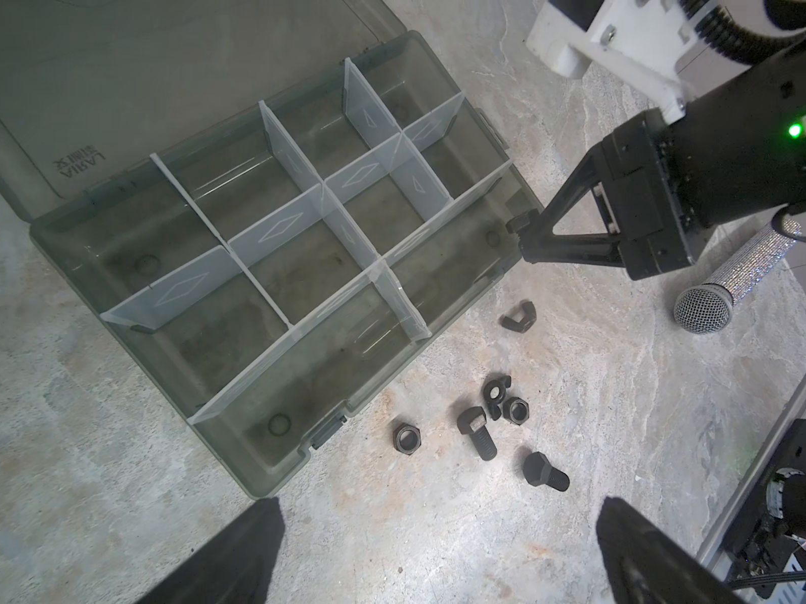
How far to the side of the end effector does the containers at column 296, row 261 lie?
Maybe 11.3 centimeters to the left.

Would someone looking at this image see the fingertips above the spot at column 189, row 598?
Yes.

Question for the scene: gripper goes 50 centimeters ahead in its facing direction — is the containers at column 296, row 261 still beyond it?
no

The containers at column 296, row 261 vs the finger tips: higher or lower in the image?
The containers at column 296, row 261 is higher in the image.

